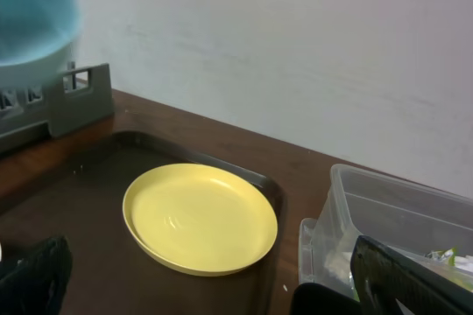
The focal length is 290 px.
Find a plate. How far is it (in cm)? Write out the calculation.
Location: (199, 214)
Opposite edges: (124, 201), (274, 238)
Span in pixels = sqrt((274 - 124)^2 + (238 - 201)^2) = 154 px
Real span ≈ 18.0 cm
Distance from the camera = focal length * real span / span in pixels = 290 * 18.0 / 154 = 33.9 cm
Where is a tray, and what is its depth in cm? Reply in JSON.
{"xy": [67, 205], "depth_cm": 33.2}
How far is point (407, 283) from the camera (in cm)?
6.6
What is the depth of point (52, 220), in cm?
30.9
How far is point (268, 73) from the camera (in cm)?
56.3
